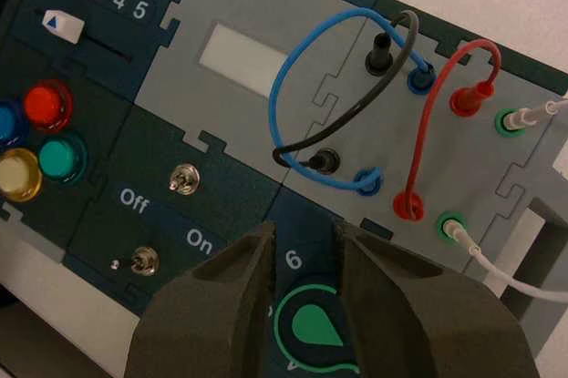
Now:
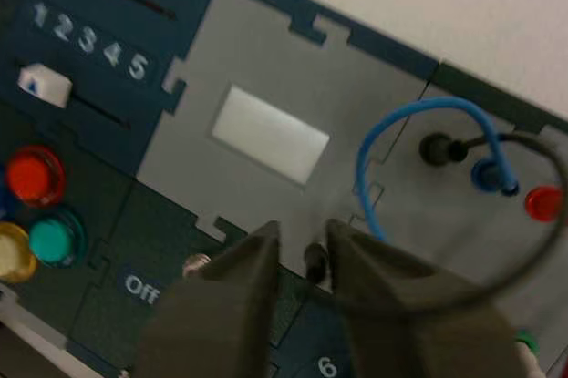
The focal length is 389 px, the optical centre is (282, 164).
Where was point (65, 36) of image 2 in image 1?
out of view
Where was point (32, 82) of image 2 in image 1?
[53, 18]
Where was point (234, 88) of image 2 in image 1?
[219, 24]
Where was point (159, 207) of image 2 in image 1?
[152, 125]
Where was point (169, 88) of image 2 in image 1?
[165, 26]
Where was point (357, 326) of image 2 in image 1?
on the gripper
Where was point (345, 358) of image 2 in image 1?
[310, 251]
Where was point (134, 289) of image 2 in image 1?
[127, 200]
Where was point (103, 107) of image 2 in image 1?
[110, 44]
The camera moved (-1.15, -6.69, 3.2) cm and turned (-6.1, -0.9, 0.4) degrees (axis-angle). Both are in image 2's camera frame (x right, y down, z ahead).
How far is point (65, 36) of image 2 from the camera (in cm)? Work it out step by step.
Same point in image 1: out of view, so can't triangulate
Estimated depth ≈ 19.1 cm
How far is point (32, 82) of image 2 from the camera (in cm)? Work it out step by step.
Same point in image 1: (53, 18)
Lens distortion: small
Corrected for the turn = (53, 18) rotated by (6.1, 0.9, -0.4) degrees = (49, -28)
Disparity in y = -28 - 82 = -110 px
Pixels from centre = -28 - 164 = -192 px
Depth = (focal length * move down - pixels from centre * move ahead) / disparity = (389 * (-6.69) - (-192) * 3.2) / (-110) = (-2602.41 - (-614.4)) / (-110) = -1988.01 / (-110) = 18.1 cm
